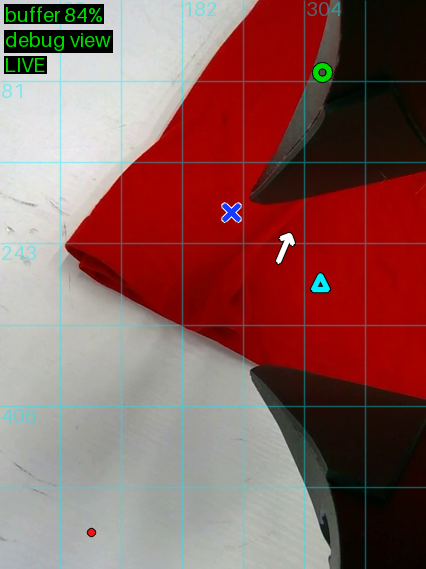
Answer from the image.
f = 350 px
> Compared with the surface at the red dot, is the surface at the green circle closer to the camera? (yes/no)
Yes.
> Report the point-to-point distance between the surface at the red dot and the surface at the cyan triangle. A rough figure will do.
7 inches.
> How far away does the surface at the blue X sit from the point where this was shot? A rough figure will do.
9 inches.
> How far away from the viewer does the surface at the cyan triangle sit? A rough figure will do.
9 inches.
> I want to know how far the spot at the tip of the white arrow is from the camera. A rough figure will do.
9 inches.
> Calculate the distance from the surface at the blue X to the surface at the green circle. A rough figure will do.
6 inches.
